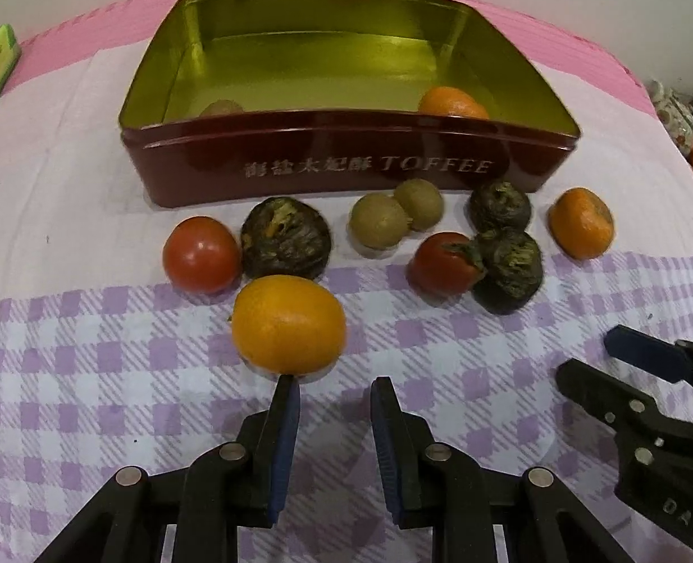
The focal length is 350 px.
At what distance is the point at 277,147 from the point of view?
0.132m

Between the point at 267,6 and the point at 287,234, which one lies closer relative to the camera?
the point at 287,234

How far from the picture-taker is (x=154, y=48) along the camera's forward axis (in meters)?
0.139

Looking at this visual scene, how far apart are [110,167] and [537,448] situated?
0.268m

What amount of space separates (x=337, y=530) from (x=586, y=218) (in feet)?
0.634

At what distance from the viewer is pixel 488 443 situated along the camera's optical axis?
0.129m

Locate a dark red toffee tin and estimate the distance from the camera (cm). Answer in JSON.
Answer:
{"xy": [331, 169], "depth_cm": 15.1}

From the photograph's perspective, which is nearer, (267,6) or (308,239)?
(308,239)

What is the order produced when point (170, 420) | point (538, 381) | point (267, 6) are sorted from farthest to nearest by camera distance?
point (267, 6) → point (538, 381) → point (170, 420)

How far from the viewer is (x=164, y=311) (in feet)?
0.433

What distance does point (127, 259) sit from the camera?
0.139 metres

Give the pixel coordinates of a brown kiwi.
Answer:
[222,108]

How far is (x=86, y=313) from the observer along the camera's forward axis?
125 mm

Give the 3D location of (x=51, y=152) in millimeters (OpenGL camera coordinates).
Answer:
(-197, 91, -158)

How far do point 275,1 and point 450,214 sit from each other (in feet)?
0.698

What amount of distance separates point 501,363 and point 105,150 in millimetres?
248

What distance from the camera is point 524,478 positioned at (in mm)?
64

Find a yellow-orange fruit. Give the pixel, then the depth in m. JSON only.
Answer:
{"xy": [289, 323], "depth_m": 0.108}

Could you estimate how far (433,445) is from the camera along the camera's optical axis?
7.9cm

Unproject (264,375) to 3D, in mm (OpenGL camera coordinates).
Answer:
(-32, -36, -129)
